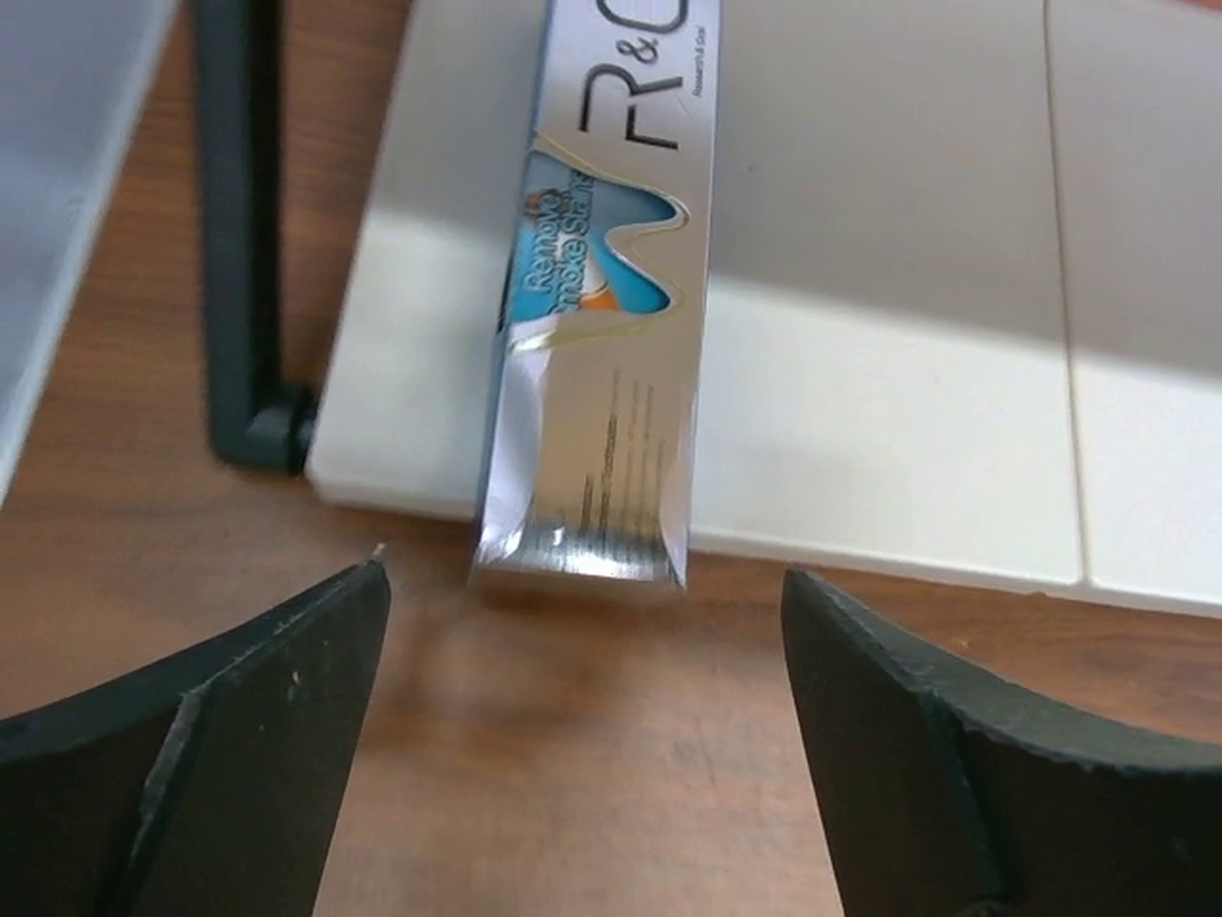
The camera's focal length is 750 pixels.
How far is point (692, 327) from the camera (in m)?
0.176
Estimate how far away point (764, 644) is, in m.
0.230
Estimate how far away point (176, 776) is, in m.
0.078
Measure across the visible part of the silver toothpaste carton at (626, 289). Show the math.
Real size ≈ 4.6 cm
Opposite edges: (509, 280), (703, 295)
Apparent size = √((703 - 509)² + (295 - 280)²) = 195 px
